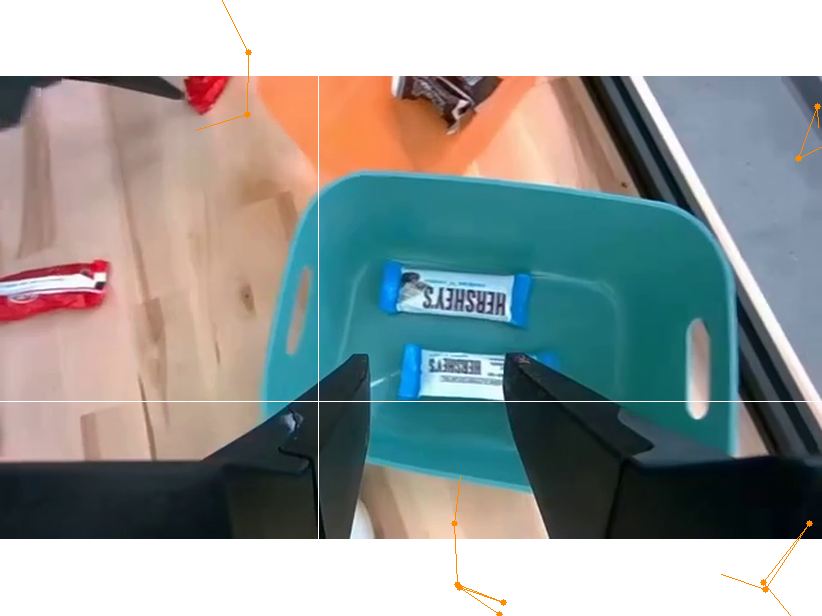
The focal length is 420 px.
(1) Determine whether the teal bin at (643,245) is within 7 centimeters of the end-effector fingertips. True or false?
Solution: False
